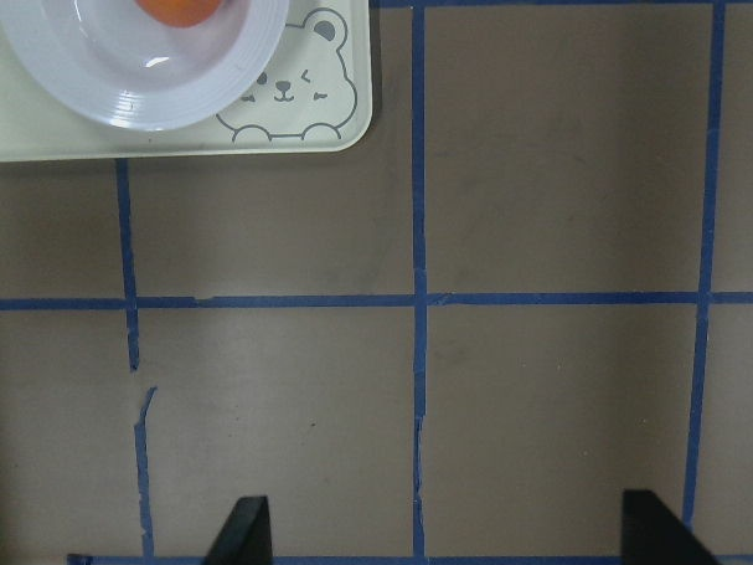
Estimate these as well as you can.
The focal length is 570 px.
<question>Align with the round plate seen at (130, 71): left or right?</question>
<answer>Left, as far as I can tell.</answer>
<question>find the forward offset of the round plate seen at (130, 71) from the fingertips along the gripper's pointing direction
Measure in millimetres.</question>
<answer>It's 316 millimetres.</answer>
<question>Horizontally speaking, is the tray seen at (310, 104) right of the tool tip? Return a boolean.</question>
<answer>False</answer>
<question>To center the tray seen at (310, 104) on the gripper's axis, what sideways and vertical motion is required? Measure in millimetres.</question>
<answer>Move the gripper 84 millimetres left and 184 millimetres up.</answer>
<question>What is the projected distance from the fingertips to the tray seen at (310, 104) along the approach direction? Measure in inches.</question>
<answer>Looks like 12.4 inches.</answer>
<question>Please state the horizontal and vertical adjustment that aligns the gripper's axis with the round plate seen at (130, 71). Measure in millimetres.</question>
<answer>You'd move 227 millimetres left and 210 millimetres up.</answer>
